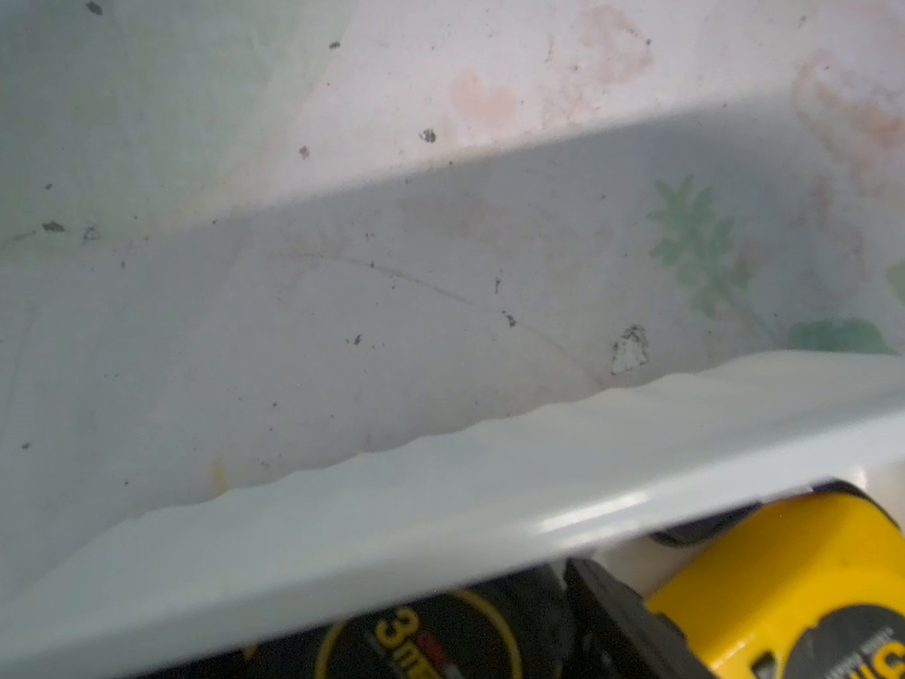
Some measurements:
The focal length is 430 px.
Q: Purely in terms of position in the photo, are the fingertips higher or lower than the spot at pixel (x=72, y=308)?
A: lower
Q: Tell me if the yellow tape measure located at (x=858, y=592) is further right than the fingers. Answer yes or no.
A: yes
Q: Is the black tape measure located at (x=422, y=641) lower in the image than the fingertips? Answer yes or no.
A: yes
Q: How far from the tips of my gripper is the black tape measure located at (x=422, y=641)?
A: ~0.019 m
